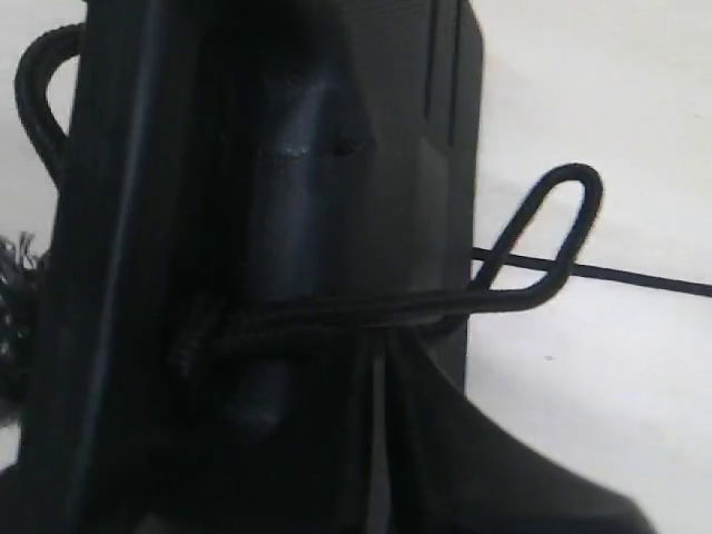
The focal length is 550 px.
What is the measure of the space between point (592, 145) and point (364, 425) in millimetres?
272

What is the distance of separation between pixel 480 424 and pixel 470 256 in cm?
22.7

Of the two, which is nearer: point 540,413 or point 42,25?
point 540,413

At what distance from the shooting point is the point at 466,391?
0.991 ft

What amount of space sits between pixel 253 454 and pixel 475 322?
24.8 centimetres

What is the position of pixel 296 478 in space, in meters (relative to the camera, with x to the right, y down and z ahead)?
(-0.007, 0.026, 0.062)

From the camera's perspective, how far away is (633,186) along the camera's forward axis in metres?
0.302

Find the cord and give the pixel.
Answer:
(333,317)

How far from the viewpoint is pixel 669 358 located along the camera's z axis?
293 millimetres

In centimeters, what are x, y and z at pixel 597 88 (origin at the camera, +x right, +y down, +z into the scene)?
(13.5, -8.7, 30.9)

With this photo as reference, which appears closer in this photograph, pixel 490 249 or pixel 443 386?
pixel 443 386

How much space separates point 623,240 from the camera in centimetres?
30.0

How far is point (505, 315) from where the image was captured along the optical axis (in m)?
0.303

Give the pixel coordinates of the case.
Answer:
[367,146]

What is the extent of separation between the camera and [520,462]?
0.215ft

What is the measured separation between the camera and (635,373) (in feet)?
0.965

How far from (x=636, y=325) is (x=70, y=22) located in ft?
1.224

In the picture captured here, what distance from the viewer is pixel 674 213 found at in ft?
0.980

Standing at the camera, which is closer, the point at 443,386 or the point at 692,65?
the point at 443,386
